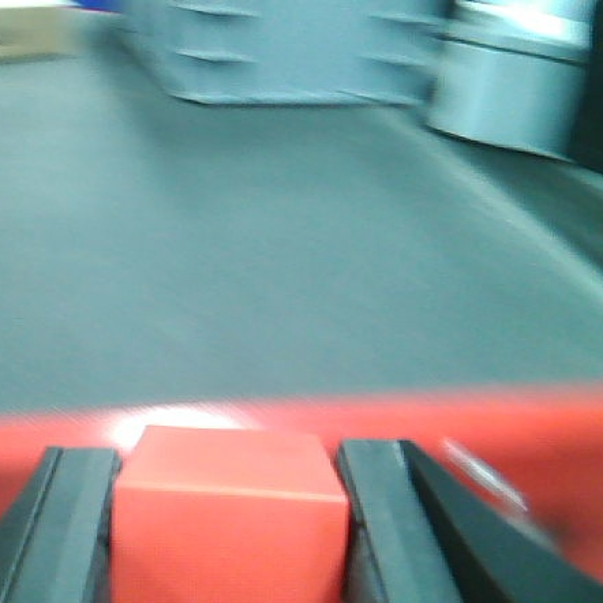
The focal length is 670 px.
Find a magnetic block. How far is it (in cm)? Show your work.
Pixel: (229, 545)
Edge pixels: (111, 540), (345, 540)
Span in the image = 345 - 111 = 234 px
Physical span ≈ 3.1 cm
Depth = focal length * physical span / span in the image = 670 * 3.1 / 234 = 8.9 cm
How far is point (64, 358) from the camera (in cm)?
50.4
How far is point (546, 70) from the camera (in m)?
0.805
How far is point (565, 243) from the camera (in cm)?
74.5
